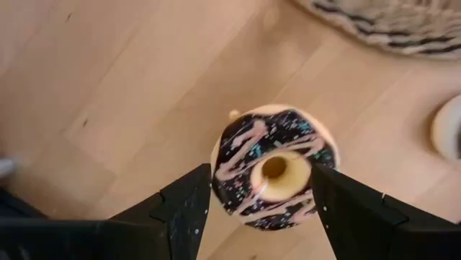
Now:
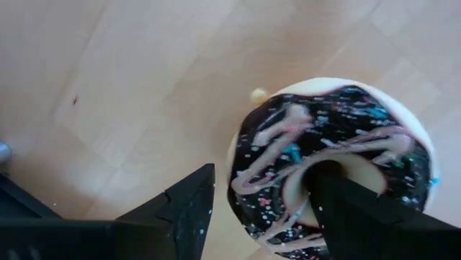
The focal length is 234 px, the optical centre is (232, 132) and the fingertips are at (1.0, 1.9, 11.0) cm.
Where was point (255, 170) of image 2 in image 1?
[232, 163]
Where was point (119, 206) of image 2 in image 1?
[114, 210]
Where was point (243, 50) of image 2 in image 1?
[222, 86]
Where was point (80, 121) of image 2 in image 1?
[87, 140]
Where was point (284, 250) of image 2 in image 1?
[251, 219]
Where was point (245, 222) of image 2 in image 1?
[224, 201]
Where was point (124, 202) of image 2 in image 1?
[119, 206]
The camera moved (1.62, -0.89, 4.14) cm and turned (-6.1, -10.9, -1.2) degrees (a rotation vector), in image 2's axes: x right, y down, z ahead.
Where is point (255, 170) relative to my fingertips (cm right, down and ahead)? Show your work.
Same point in image 1: (232, 163)
Lens distortion: small
Without the rotation = (232, 163) rotated by (6.1, 10.9, 1.2) degrees = (277, 139)
Disparity in y = 139 − 170 = -31 px
Pixels from centre = 139 − 132 = 7 px
Depth = (focal length × move down − pixels from centre × move ahead) / disparity = (234 × (-0.89) − 7 × 4.14) / (-31) = (-208.26 − 28.98) / (-31) = -237.24 / (-31) = 7.7 cm
Right of the camera = (x − centre x) × depth / focal length = (255 − 232) × 7.7 / 234 = 0.8 cm
Down from the camera = (y − centre y) × depth / focal length = (170 − 132) × 7.7 / 234 = 1.3 cm
Offset = (right, down, depth) − fingertips = (0.8, 1.3, 7.7) − (1.0, 1.9, 11.0) = (-0.2, -0.6, -3.3) cm
Between the fingers? maybe
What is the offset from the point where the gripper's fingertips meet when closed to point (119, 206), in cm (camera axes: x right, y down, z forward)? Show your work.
Same point in image 1: (114, 210)
Lens distortion: small
Without the rotation = (114, 210) rotated by (6.1, 10.9, 1.2) degrees = (167, 177)
Disparity in x = 167 − 119 = 48 px
Pixels from centre = 167 − 232 = -65 px
Depth = (focal length × move right − pixels from centre × move ahead) / disparity = (234 × 1.62 − (-65) × 4.14) / 48 = (379.08 − (-269.1)) / 48 = 648.18 / 48 = 13.5 cm
Right of the camera = (x − centre x) × depth / focal length = (119 − 232) × 13.5 / 234 = -6.5 cm
Down from the camera = (y − centre y) × depth / focal length = (206 − 132) × 13.5 / 234 = 4.3 cm
Offset = (right, down, depth) − fingertips = (-6.5, 4.3, 13.5) − (1.0, 1.9, 11.0) = (-7.5, 2.4, 2.5) cm
Between the fingers? no
